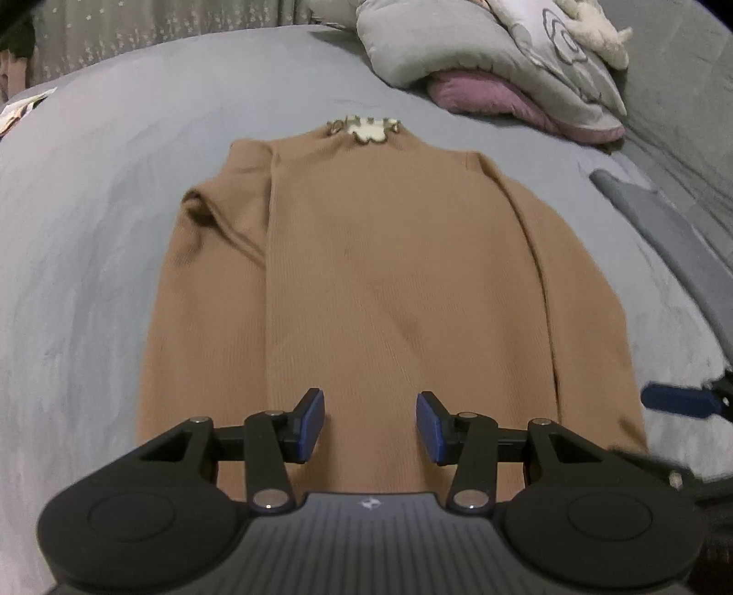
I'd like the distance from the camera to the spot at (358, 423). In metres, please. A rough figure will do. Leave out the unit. 0.18
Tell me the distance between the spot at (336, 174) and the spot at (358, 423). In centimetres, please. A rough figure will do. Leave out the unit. 24
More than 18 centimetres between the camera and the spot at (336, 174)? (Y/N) Y.
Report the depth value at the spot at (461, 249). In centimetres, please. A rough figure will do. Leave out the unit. 27
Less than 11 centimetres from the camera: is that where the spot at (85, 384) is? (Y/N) N.
